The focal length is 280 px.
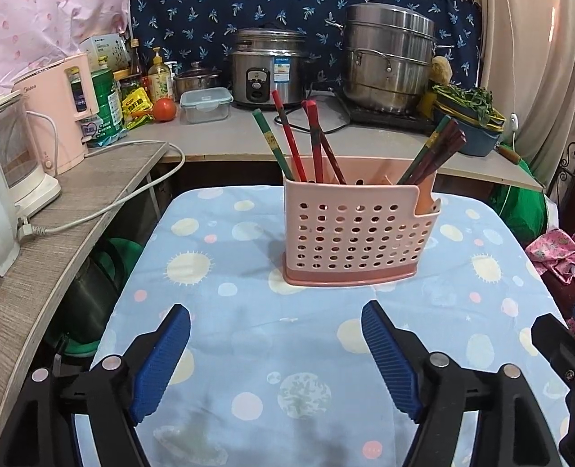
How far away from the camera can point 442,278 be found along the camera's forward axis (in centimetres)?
34.5

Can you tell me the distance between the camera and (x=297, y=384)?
24.5cm

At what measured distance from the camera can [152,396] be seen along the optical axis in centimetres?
6.6

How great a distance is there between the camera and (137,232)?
2.100 feet

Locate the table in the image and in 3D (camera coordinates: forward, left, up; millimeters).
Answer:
(227, 370), at (253, 59, -140)

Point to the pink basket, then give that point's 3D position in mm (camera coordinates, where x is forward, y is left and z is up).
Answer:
(357,235), at (293, -75, -2)

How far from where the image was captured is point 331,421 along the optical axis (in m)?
0.21

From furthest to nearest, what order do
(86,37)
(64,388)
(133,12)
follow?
1. (133,12)
2. (86,37)
3. (64,388)

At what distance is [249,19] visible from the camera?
0.80 m

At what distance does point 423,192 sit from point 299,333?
22.8cm

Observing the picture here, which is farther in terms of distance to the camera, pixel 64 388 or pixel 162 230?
pixel 162 230

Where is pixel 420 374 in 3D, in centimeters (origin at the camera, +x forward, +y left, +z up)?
(6.7, -4.0, -4.2)

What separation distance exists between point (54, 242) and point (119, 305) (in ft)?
0.45

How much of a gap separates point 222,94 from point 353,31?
422 millimetres

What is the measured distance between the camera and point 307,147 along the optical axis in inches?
22.86

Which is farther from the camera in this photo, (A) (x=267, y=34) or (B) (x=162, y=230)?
(A) (x=267, y=34)

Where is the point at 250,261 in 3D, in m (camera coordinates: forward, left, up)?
(0.373, 0.050, -0.038)

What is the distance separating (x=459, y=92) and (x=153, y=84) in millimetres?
961

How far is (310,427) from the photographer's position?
0.688 ft
